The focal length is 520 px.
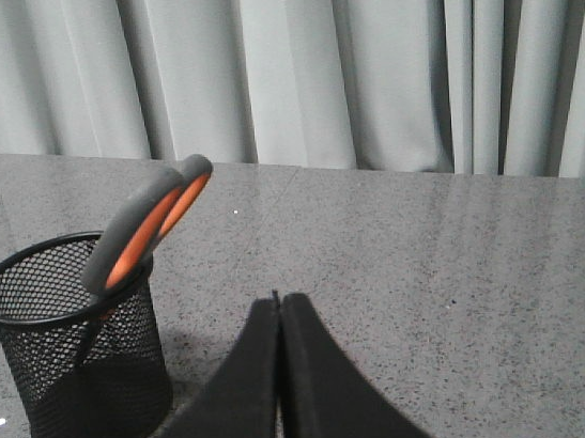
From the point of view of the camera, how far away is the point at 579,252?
17.33 inches

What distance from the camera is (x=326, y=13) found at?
1.868ft

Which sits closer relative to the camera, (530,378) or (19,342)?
(19,342)

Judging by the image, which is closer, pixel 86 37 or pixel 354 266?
pixel 354 266

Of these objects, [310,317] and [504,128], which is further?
[504,128]

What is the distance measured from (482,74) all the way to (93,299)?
473 millimetres

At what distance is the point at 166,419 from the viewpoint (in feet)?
1.02

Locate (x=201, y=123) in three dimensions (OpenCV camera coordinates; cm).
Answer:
(-11.7, -12.3, 66.4)

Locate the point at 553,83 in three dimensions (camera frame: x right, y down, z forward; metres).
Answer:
(0.281, -0.146, 0.569)

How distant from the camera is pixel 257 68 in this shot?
2.017 feet

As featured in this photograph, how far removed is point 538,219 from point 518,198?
45 mm

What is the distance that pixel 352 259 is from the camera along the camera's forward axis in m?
0.45

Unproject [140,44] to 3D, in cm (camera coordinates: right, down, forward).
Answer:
(-19.5, -22.4, 66.1)

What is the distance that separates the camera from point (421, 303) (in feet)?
1.29

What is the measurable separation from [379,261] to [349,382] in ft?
1.23

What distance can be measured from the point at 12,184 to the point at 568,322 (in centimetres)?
61.8

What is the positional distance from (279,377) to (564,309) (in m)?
0.35

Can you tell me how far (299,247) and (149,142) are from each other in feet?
1.14

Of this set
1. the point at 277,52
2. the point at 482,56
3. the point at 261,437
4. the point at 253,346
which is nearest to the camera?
the point at 261,437

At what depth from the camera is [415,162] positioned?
0.65 metres

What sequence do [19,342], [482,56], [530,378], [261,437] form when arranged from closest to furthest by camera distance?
1. [261,437]
2. [19,342]
3. [530,378]
4. [482,56]

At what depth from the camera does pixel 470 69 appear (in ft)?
1.86

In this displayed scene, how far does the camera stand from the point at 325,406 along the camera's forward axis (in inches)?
2.87
